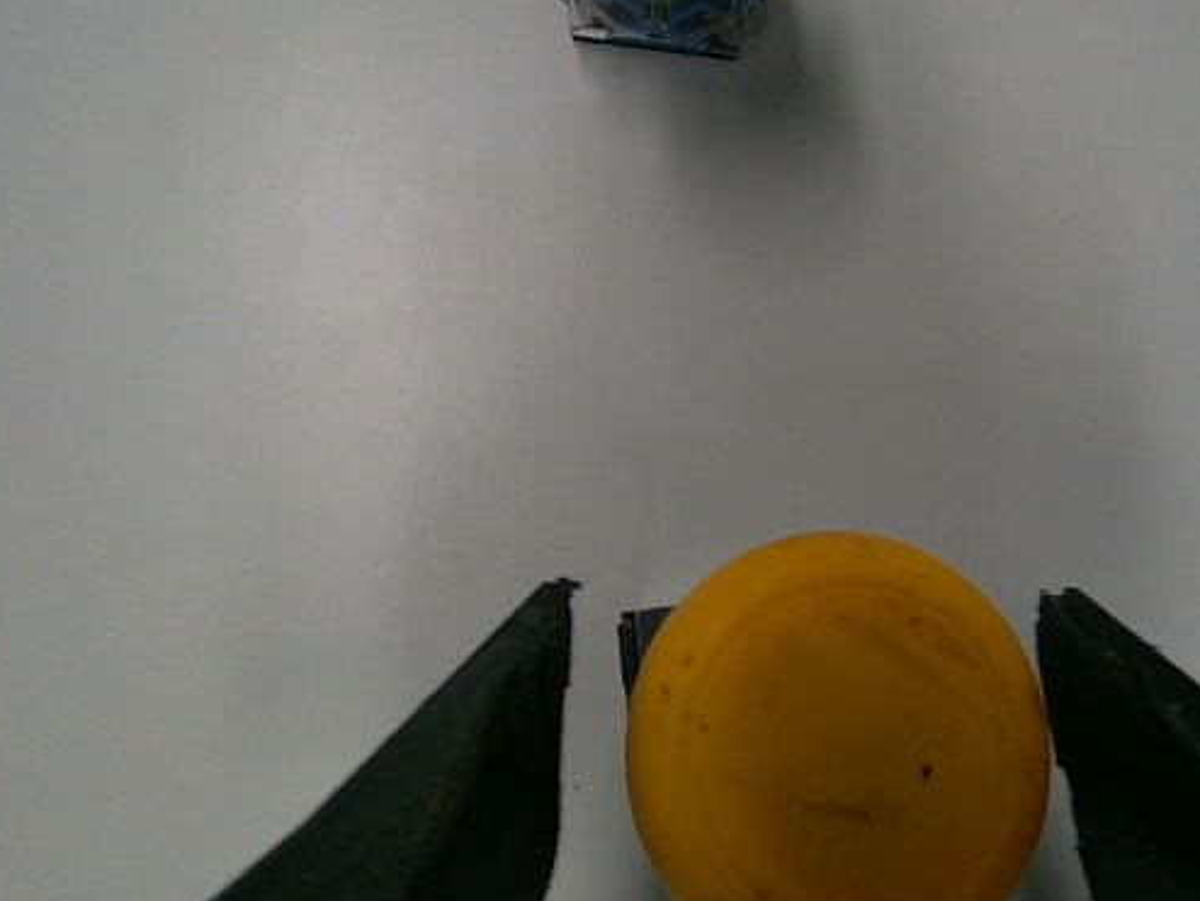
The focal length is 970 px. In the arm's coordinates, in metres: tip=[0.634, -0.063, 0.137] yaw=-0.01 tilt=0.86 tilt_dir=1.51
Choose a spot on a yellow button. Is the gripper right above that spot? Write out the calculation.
Yellow button: pixel (836, 751)
Going straight down, the gripper lands at: (786, 612)
Error right in the picture ~ 0.002 m
Error up in the picture ~ -0.014 m
Picture right, in the arm's axes = (cos(yaw), sin(yaw)) = (cos(-0.01), sin(-0.01)) = (1.000, -0.010)
Picture up, in the arm's axes = (-sin(yaw), cos(yaw)) = (0.010, 1.000)
Move = error right * picture right + error up * picture up = 0.002 * (1.000, -0.010) + (-0.014) * (0.010, 1.000) = (0.002, -0.014) m
New position = tip + move = (0.634, -0.063) + (0.002, -0.014) = (0.636, -0.077) m
Distance to move = sqrt(0.002**2 + (-0.014)**2) = 0.014 m
Lined up (within 0.02 m)? 0.014 < 0.02, so yes
